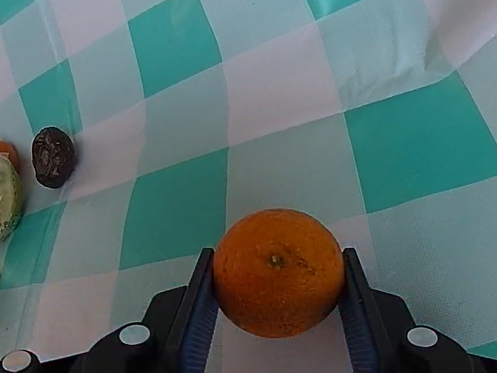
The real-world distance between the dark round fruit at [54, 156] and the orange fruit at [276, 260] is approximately 191 millimetres.
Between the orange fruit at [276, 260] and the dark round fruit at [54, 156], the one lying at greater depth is the dark round fruit.
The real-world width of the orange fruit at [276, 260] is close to 34 millimetres.
